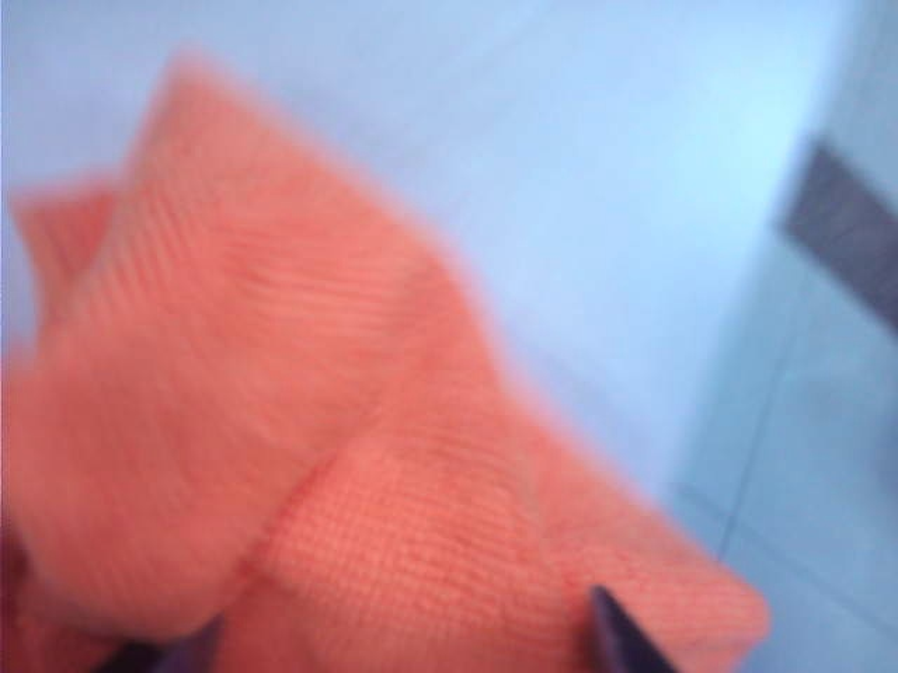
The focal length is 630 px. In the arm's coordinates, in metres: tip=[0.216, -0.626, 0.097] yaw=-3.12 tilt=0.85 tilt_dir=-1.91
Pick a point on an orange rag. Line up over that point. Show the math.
Orange rag: pixel (352, 464)
Going straight down, the gripper lands at: (395, 591)
Error right in the picture ≈ -0.006 m
Error up in the picture ≈ 0.018 m
Picture right, in the arm's axes = (cos(yaw), sin(yaw)) = (cos(-3.12), sin(-3.12)) = (-1.000, -0.022)
Picture up, in the arm's axes = (-sin(yaw), cos(yaw)) = (0.022, -1.000)
Move = error right × picture right + error up × picture up = -0.006 × (-1.000, -0.022) + 0.018 × (0.022, -1.000) = (0.006, -0.018) m
Target = tip + move = (0.216, -0.626) + (0.006, -0.018) = (0.222, -0.644) m
Distance to move = √(0.006² + (-0.018)²) = 0.019 m
Lined up before moving (within 0.02 m)? 0.019 < 0.02, so yes
